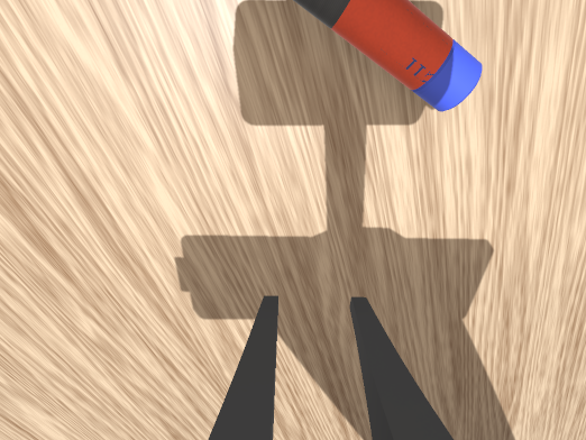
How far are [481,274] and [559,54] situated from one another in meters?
0.091

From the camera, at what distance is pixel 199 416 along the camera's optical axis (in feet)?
0.665

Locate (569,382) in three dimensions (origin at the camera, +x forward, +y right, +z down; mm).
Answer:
(193, 170, 100)

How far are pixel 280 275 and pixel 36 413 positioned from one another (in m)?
0.189

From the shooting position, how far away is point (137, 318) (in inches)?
6.28

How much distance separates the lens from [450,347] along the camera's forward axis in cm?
17.5

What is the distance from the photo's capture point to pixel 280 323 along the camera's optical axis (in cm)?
16.3

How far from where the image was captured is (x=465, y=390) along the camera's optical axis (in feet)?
0.638

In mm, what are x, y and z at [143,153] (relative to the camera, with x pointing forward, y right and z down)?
(119, -55, -24)

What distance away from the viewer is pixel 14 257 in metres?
0.140

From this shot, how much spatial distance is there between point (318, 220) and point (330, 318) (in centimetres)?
5.8

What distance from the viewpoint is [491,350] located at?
0.580 ft

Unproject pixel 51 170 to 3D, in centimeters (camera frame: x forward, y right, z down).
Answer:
(12.2, -9.1, -1.8)

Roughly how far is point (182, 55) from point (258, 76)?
0.025 m

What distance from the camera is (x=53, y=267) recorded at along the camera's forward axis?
5.65 inches

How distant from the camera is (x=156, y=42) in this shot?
10.3 cm

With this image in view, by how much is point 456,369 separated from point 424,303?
0.061 metres
